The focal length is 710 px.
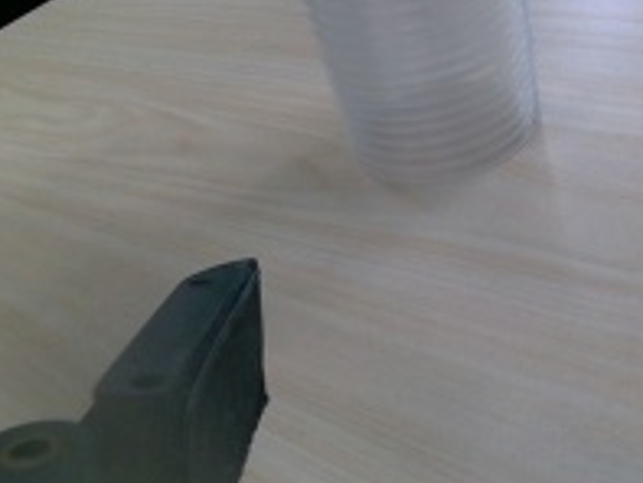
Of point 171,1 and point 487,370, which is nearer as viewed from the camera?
point 487,370

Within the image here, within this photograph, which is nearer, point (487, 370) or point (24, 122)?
point (487, 370)

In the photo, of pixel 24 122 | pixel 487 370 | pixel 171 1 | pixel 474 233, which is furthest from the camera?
pixel 171 1

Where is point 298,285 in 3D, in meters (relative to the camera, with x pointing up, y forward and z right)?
(-0.014, 0.219, -0.006)

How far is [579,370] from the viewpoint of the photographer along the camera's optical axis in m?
0.163

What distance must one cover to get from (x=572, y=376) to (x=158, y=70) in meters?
0.293

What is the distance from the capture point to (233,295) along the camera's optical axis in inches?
3.66

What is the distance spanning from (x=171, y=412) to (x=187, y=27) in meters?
0.385

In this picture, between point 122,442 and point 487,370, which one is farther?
point 487,370

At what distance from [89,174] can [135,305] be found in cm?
10.3

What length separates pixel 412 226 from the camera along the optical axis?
22.4 cm

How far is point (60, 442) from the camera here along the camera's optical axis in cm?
6.8

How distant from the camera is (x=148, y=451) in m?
0.070

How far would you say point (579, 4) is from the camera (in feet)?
0.996

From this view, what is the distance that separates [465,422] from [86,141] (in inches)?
9.70

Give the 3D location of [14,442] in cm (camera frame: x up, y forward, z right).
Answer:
(-1.9, 6.8, -2.8)

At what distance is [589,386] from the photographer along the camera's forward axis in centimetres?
15.9

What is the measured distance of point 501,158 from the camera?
234 mm

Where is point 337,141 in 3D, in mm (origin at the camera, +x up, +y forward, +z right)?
(38, 277, 7)

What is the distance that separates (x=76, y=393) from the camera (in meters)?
0.213

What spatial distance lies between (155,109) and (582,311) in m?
0.240

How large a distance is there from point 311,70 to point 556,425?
0.223 m

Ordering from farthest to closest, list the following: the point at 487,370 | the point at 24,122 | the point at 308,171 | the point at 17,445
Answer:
the point at 24,122, the point at 308,171, the point at 487,370, the point at 17,445
